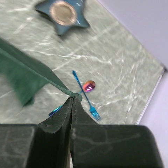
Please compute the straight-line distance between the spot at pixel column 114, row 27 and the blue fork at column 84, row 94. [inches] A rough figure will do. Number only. 14
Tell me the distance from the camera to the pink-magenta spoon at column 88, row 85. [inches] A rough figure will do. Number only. 21
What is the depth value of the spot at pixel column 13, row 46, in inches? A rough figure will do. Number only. 18
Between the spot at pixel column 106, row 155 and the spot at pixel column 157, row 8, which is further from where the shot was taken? spot at pixel column 157, row 8
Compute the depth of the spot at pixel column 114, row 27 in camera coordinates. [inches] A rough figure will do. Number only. 25
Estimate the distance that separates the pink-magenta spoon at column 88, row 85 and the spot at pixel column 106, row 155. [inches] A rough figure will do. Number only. 20
